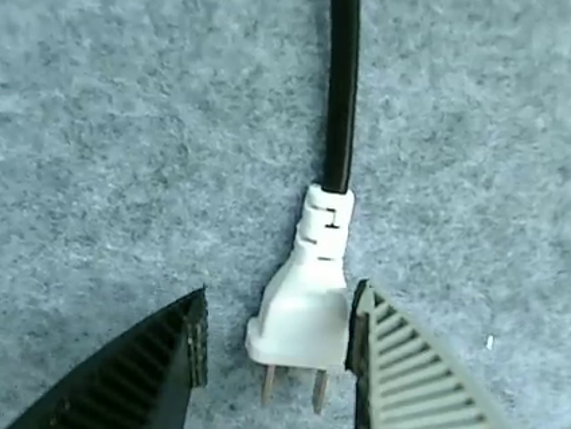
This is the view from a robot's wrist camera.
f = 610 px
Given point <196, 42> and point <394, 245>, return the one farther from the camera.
point <394, 245>
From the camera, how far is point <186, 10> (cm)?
10.7 cm
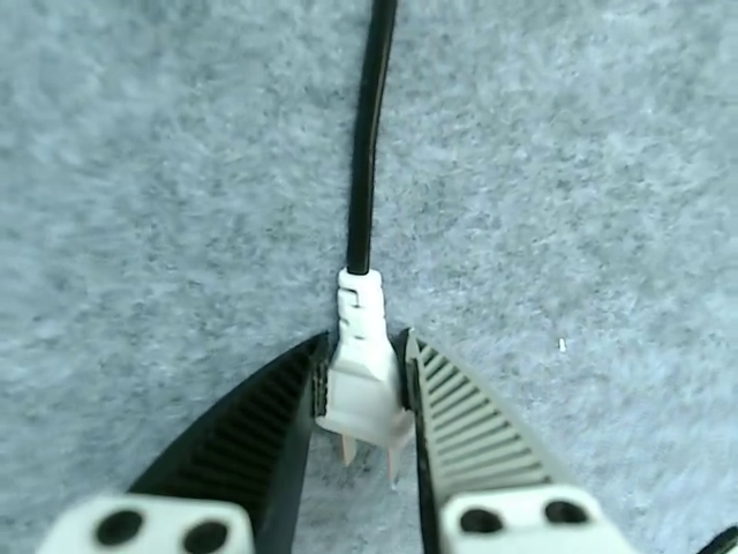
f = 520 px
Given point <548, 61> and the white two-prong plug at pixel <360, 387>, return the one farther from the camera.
the white two-prong plug at pixel <360, 387>
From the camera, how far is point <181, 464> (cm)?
8.5 cm
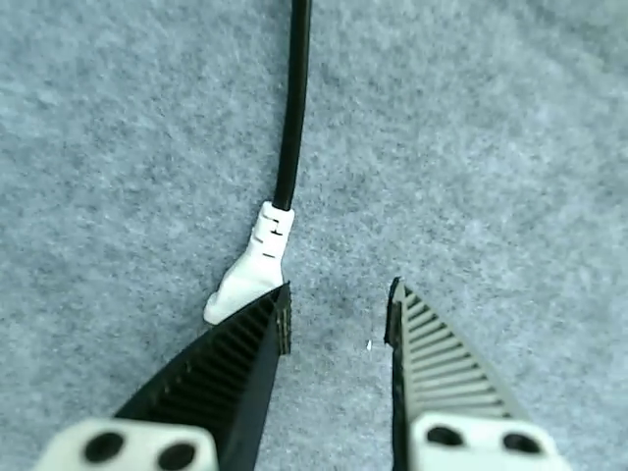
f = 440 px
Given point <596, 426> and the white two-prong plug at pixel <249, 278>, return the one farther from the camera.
point <596, 426>
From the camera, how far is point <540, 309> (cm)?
13.9 cm
